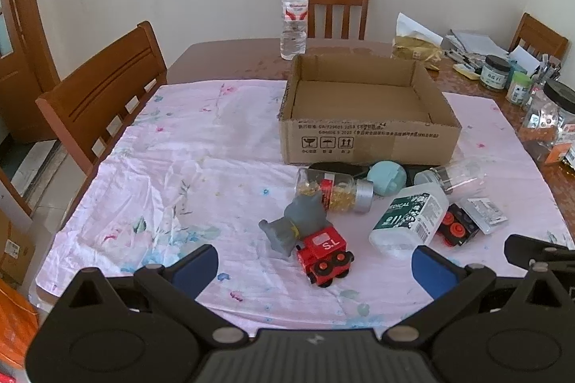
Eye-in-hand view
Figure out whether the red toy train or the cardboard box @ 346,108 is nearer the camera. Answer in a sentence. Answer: Between the cardboard box @ 346,108 and the red toy train, the one closer to the camera is the red toy train.
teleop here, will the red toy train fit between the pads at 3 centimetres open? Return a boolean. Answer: False
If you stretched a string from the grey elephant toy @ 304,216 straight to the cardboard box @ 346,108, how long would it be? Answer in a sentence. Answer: The estimated distance from the cardboard box @ 346,108 to the grey elephant toy @ 304,216 is 26.6 centimetres.
